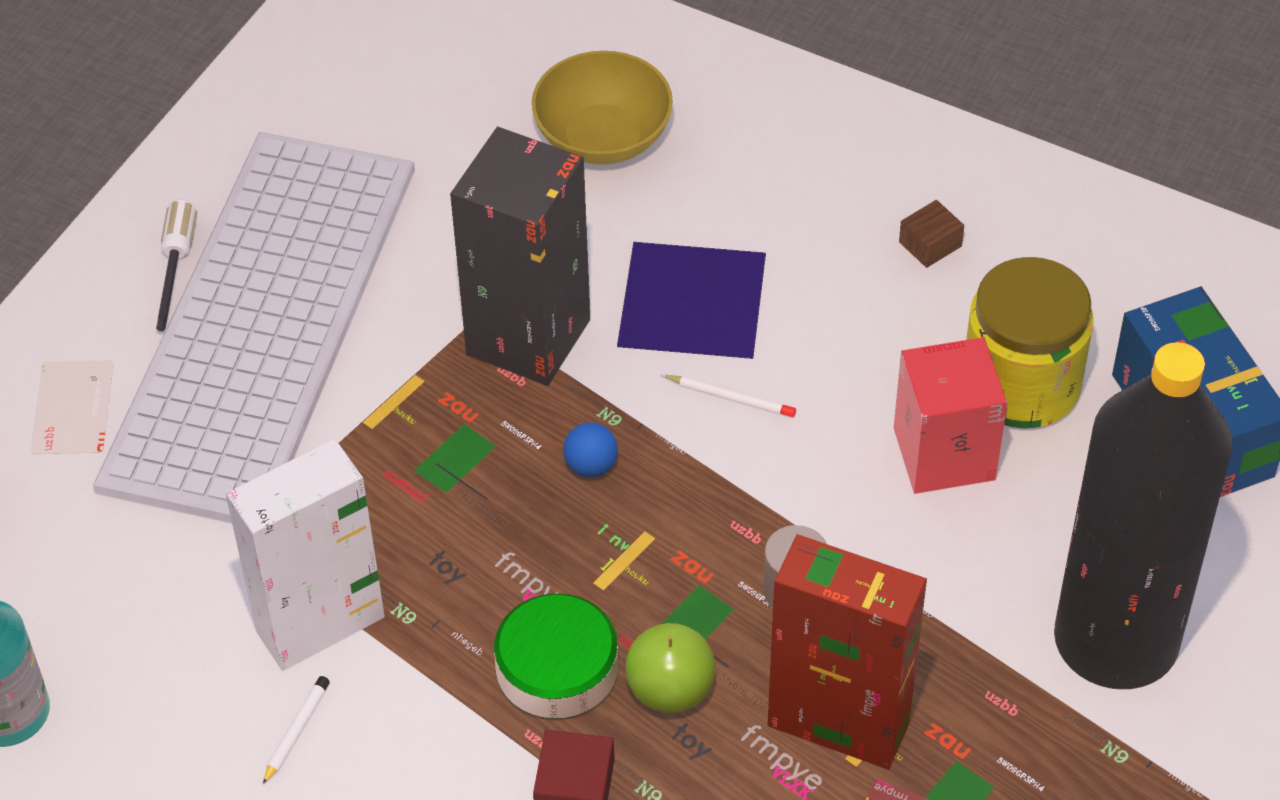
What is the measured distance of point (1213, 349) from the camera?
6.633ft

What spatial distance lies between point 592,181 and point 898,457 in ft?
1.16

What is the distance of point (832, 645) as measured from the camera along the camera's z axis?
1.81 meters

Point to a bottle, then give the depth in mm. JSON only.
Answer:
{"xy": [1142, 524], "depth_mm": 1783}

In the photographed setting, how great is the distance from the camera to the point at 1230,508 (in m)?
2.03

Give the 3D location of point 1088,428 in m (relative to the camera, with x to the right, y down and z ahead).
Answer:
(0.331, 0.021, 2.075)

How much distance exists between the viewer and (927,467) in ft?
6.62

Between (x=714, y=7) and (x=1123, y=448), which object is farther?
(x=714, y=7)

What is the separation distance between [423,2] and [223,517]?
0.54 m

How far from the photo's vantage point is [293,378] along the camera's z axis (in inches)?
82.29

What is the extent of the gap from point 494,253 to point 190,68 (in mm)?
1561

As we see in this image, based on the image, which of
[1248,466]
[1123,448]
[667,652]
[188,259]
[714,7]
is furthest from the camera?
[714,7]

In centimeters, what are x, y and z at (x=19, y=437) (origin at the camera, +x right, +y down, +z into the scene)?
(-45.9, 2.8, 208.2)

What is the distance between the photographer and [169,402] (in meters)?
2.08

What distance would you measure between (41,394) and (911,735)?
0.70m

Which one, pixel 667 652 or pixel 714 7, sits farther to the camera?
pixel 714 7

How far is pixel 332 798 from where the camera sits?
1.90 metres

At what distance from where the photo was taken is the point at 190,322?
2.12m
